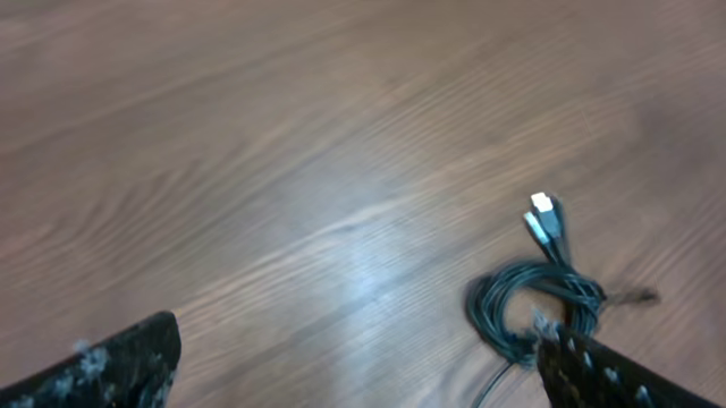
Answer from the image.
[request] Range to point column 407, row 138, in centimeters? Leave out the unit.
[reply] 39.0
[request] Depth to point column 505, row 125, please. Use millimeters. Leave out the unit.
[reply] 407
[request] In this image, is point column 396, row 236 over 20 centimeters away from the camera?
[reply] yes
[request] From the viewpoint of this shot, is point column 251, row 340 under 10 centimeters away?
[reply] no
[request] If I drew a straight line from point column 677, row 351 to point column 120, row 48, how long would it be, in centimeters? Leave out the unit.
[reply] 64.0
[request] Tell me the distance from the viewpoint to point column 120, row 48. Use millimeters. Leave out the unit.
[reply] 399
